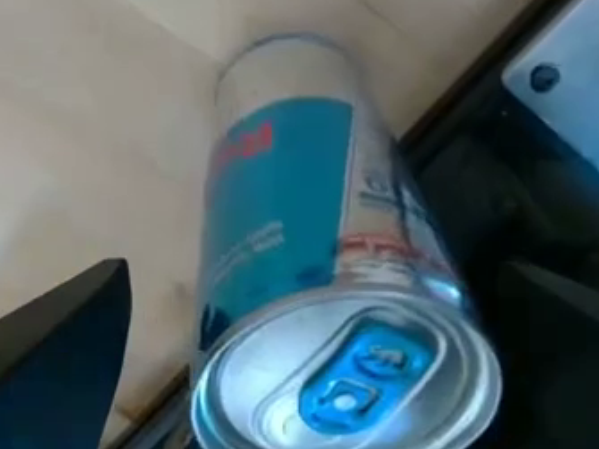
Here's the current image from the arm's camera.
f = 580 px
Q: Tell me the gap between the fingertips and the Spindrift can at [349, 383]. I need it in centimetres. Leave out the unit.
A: 2.1
